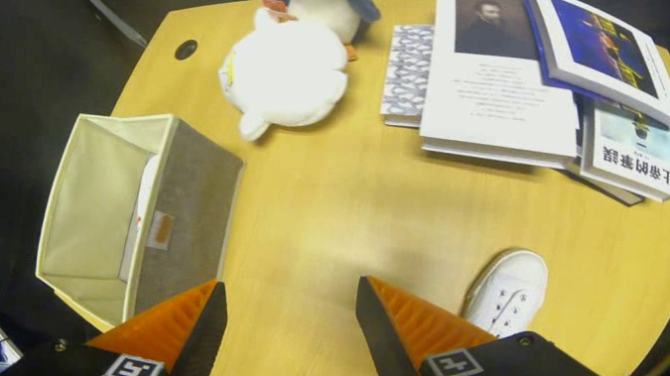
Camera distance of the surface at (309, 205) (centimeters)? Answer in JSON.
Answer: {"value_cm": 41.0}
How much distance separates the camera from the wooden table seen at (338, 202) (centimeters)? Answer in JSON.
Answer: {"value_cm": 40.3}
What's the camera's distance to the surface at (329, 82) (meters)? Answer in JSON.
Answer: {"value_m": 0.359}
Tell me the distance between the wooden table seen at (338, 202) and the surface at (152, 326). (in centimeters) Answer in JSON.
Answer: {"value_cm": 31.6}
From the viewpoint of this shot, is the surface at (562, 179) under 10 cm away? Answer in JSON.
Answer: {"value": false}
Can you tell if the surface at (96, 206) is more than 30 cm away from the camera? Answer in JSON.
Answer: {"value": true}
